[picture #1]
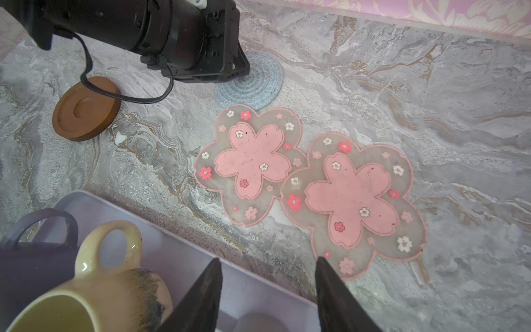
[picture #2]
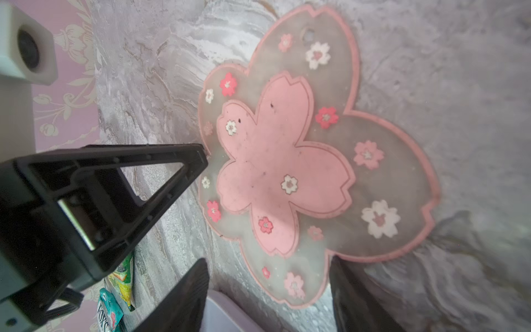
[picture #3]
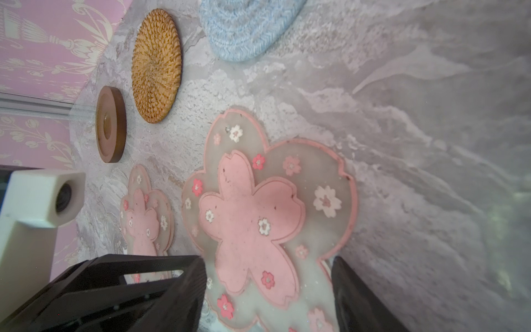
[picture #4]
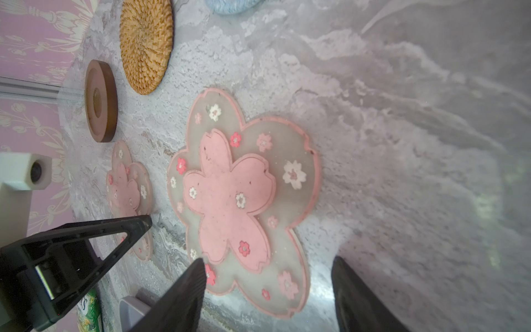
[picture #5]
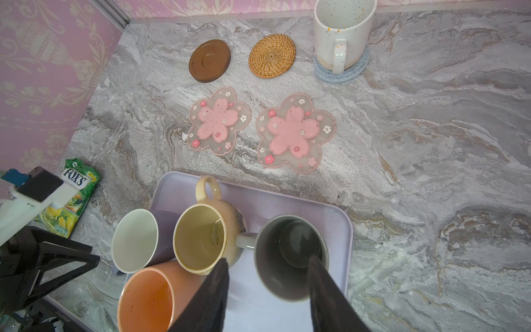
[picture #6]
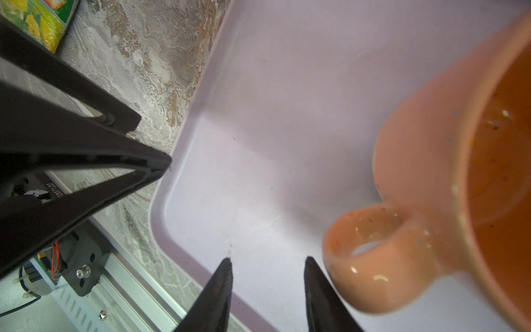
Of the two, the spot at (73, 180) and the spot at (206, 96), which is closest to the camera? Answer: The nearer one is the spot at (206, 96).
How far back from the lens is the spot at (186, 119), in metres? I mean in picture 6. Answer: 0.161 m from the camera.
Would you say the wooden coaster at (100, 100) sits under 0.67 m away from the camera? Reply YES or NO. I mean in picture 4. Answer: YES.
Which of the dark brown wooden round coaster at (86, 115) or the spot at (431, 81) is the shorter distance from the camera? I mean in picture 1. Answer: The spot at (431, 81) is the nearer one.
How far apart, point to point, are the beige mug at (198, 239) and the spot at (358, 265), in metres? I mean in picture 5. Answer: Around 0.248 m, point to point.
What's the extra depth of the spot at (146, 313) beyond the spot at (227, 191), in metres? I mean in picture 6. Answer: Around 0.036 m, I think.
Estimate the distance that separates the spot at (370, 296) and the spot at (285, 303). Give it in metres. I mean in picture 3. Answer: Around 0.064 m, point to point.
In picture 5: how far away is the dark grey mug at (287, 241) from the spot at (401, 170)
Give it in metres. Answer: I get 0.210 m.
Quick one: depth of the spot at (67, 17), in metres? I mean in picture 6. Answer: Around 0.212 m.
